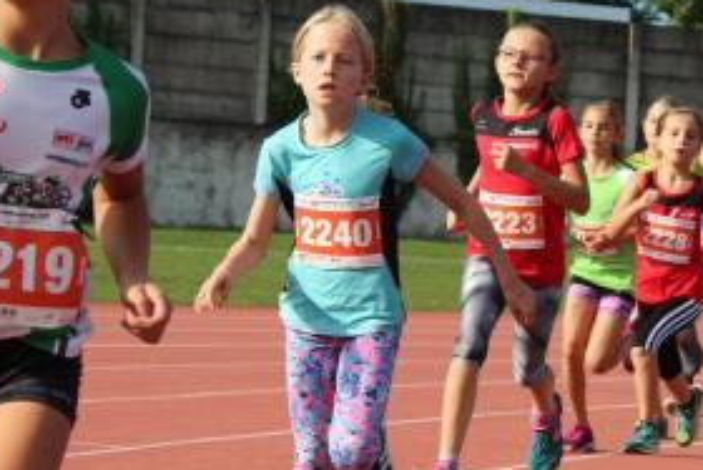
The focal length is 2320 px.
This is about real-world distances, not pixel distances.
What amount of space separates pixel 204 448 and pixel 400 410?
9.52 ft

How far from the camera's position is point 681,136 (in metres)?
11.7

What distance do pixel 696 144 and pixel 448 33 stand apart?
110ft

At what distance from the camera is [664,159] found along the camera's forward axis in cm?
1196

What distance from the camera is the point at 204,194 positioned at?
4304 cm

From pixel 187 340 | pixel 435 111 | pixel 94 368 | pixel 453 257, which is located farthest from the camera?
pixel 435 111

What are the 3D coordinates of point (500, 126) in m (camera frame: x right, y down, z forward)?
(0.65, -0.47, 10.05)

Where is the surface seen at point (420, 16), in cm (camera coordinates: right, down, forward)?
(134, -425, 4506)

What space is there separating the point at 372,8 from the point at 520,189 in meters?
34.2

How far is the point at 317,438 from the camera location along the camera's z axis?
7.29 meters

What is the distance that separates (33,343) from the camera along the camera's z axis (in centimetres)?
486

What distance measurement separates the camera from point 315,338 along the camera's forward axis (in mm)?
7398

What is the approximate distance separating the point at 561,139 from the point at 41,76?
5164mm

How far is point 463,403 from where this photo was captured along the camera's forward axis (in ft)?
30.6

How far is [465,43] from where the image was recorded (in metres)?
45.4

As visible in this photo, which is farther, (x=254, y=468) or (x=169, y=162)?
(x=169, y=162)

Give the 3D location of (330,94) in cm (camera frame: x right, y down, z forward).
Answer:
(-7, -45, 741)

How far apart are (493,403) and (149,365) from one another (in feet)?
8.62

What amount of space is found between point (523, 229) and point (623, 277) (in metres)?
1.95

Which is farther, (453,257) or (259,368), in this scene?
(453,257)

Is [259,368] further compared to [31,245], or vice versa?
[259,368]

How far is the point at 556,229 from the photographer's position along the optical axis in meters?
10.3

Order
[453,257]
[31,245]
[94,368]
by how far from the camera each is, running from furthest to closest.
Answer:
[453,257] → [94,368] → [31,245]
